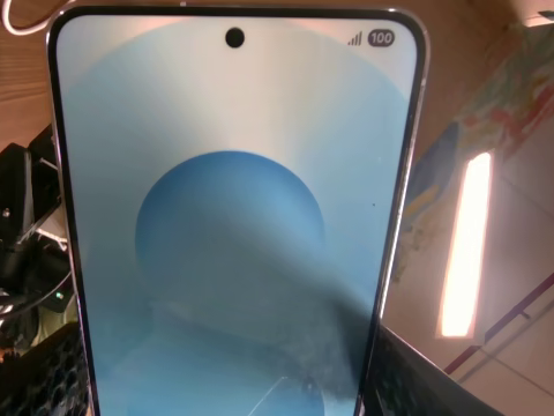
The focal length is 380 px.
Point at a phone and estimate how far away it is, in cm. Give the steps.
Location: (234, 110)
Opposite edges: (67, 211), (399, 211)
Span in the image = 399 - 67 = 332 px
Actual span ≈ 7.2 cm
Depth = focal length · actual span / span in the image = 380 · 7.2 / 332 = 8.2 cm
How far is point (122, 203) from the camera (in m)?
0.081
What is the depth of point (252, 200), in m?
0.080
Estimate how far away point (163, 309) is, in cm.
8.8
